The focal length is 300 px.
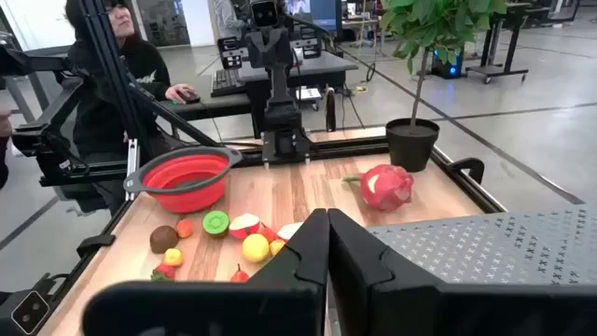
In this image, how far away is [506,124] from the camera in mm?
2927

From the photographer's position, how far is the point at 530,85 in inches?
152.56

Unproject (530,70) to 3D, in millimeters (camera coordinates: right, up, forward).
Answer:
(3432, 1478, 4471)

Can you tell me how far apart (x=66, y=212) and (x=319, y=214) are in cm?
264.6

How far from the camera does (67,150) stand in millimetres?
784

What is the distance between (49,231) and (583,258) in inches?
99.99

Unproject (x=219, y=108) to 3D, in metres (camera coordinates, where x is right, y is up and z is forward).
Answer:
(-0.299, 0.231, 1.142)

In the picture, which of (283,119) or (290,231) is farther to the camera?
(283,119)

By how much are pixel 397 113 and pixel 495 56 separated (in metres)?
2.534

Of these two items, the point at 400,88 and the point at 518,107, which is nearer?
the point at 518,107

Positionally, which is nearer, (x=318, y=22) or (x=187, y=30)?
(x=318, y=22)

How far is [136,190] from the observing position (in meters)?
0.578

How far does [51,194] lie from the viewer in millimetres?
2380

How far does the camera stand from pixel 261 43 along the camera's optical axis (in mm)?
502

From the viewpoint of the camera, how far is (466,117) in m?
3.147

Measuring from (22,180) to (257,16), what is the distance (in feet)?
10.349

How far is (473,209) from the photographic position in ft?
1.885

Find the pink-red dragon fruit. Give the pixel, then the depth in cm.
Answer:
(386, 187), 53.4 cm
